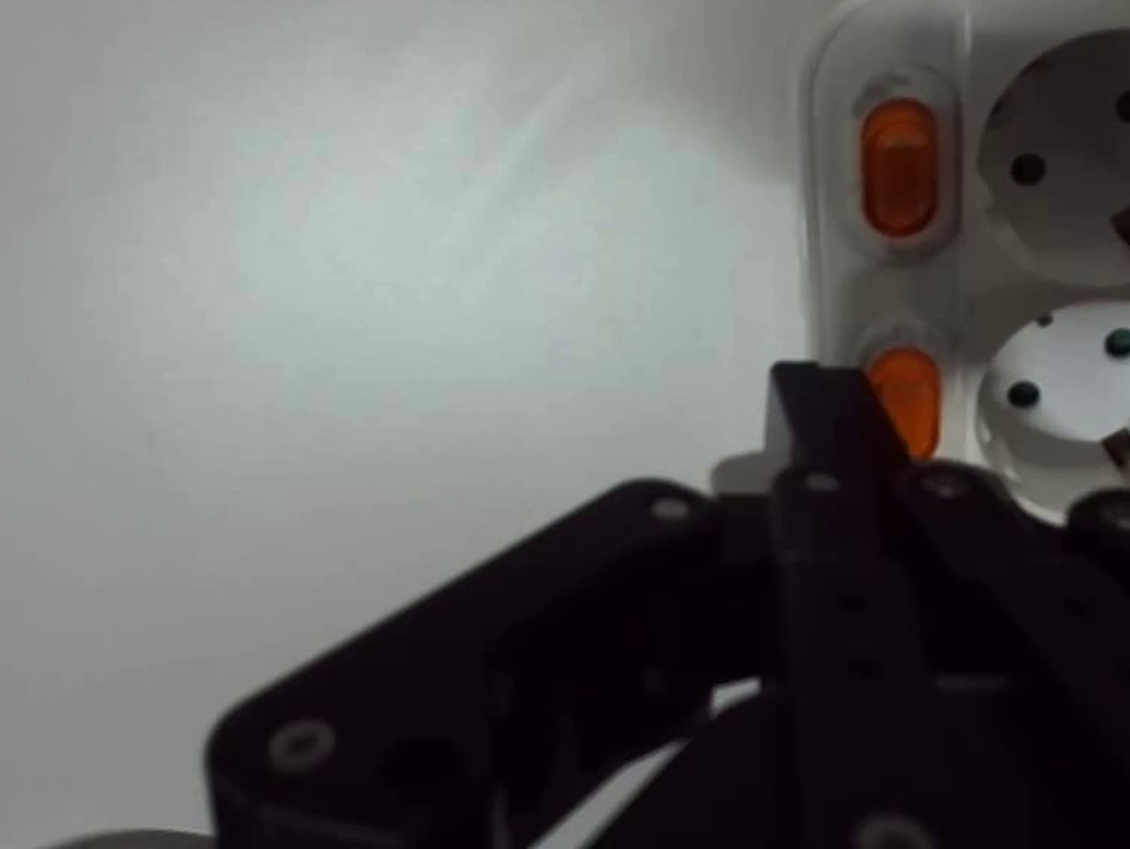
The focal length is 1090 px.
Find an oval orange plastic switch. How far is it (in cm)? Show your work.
Location: (902, 373)
Opposite edges: (891, 349), (937, 440)
Size in pixels = sqrt((937 - 891)^2 + (440 - 349)^2) = 102 px
Real size: about 1.8 cm
Distance = focal length * real size / size in pixels = 1090 * 1.8 / 102 = 19.2 cm
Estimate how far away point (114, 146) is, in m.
0.236
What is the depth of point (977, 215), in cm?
17.8
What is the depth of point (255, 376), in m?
0.253
